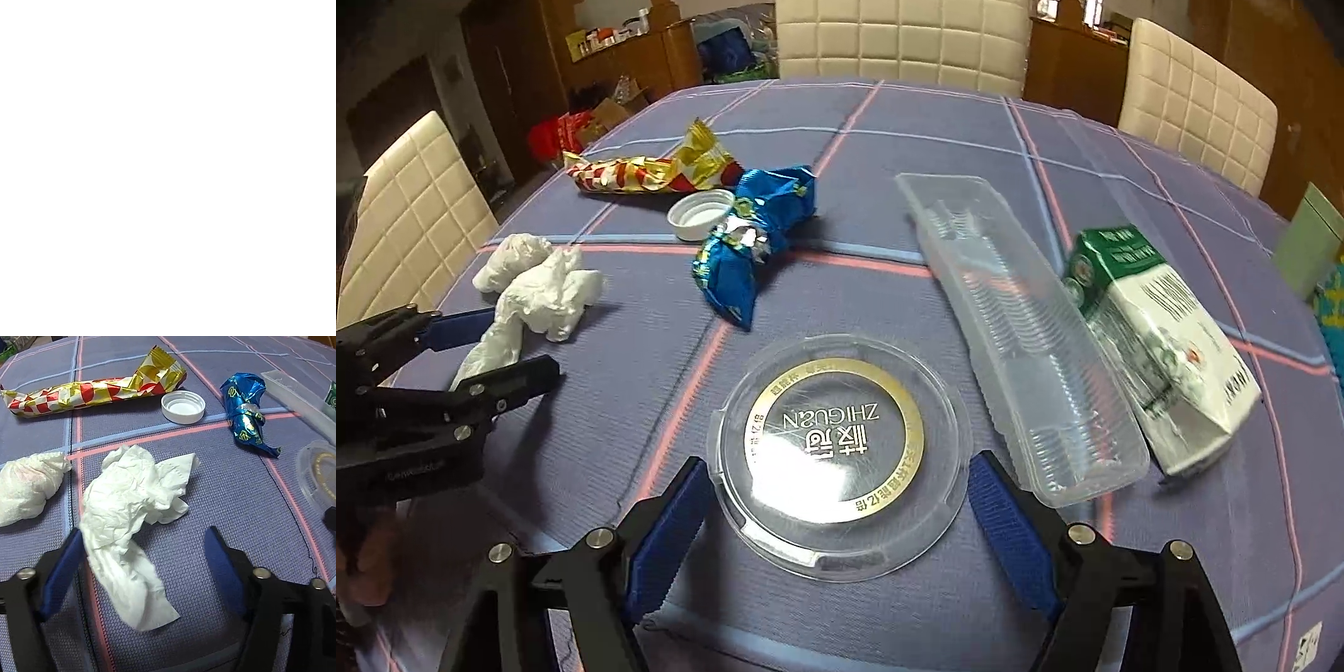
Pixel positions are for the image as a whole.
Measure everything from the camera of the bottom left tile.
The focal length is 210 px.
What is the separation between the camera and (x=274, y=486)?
0.149 m

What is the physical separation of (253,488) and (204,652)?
11.3cm

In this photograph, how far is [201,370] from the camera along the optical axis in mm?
229

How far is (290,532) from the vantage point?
0.430 ft

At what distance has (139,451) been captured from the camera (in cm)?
12.5

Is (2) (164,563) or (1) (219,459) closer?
(2) (164,563)

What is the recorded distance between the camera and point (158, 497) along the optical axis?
0.115 meters

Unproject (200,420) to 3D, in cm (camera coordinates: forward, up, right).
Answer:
(17.9, 7.4, 3.0)

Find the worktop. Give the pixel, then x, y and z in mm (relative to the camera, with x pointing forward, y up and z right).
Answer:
(213, 603), at (109, -57, 27)

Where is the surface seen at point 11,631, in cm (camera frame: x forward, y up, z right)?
(4.2, -4.1, -4.5)

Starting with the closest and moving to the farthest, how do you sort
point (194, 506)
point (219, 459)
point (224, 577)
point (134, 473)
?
1. point (224, 577)
2. point (134, 473)
3. point (194, 506)
4. point (219, 459)

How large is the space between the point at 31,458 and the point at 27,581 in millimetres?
89

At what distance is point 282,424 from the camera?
0.186 metres

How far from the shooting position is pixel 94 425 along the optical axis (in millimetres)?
171

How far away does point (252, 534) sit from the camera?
130 mm

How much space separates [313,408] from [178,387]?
0.519 ft

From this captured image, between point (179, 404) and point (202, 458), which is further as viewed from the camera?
point (179, 404)

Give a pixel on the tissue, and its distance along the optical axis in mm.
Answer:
(131,500), 108 mm

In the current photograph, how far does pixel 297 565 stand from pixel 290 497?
52mm
